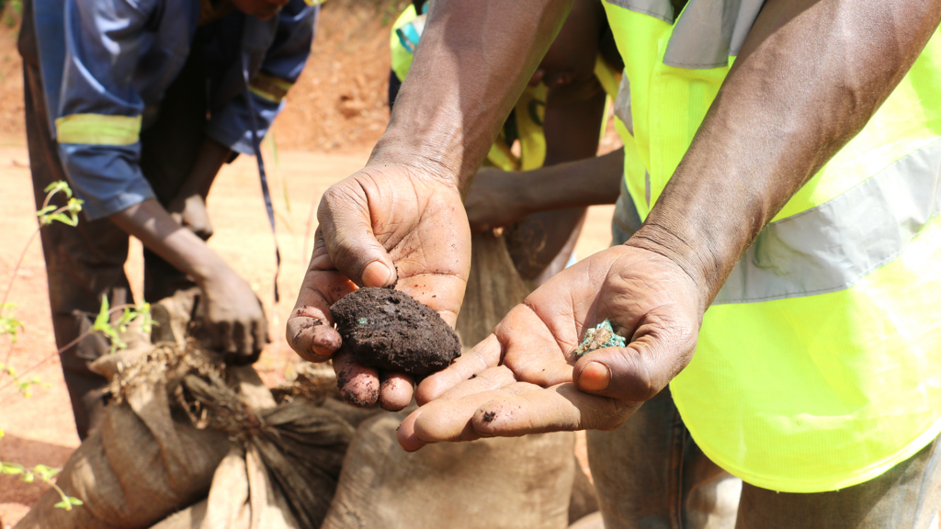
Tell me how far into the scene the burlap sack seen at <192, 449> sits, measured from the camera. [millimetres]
1515
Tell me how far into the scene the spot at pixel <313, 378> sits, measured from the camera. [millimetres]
1647
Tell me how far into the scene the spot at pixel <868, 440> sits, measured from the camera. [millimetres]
1022
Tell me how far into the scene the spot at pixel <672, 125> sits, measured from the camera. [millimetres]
1054
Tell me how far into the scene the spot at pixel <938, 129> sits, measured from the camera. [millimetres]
1000
